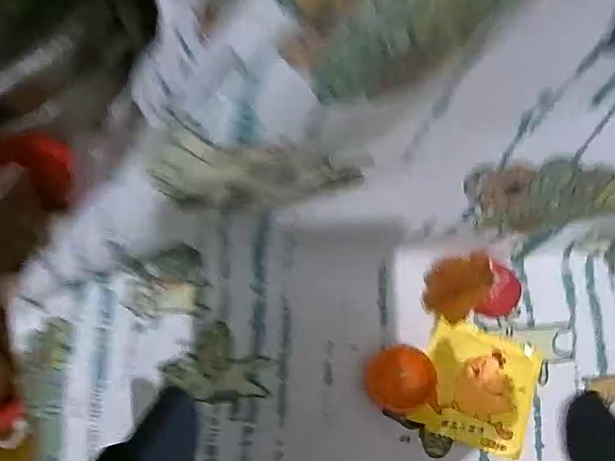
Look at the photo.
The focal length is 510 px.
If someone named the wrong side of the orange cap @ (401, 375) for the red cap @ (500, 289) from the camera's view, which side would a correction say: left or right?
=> right
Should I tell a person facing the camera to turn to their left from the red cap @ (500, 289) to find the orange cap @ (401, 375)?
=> no
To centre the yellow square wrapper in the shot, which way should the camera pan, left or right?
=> right
